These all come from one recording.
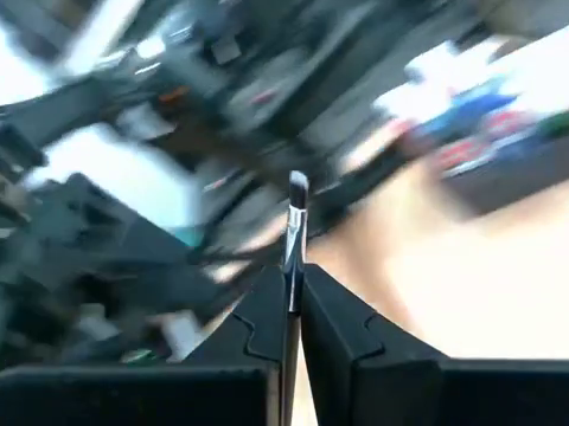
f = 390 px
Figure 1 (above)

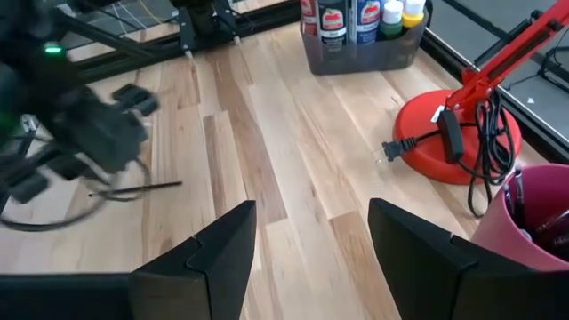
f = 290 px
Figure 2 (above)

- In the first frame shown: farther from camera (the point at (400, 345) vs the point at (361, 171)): point at (361, 171)
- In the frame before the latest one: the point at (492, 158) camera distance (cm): 43.1
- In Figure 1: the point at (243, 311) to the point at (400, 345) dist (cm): 2.9
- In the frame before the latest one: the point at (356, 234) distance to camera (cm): 64.9
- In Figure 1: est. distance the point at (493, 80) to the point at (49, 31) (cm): 347.6
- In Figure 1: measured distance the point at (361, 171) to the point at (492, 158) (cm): 31.0
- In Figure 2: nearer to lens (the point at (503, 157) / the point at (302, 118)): point at (503, 157)
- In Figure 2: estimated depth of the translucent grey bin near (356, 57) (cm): 47.4
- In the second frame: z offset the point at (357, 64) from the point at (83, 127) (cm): 20.2
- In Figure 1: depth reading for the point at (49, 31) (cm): 287.7
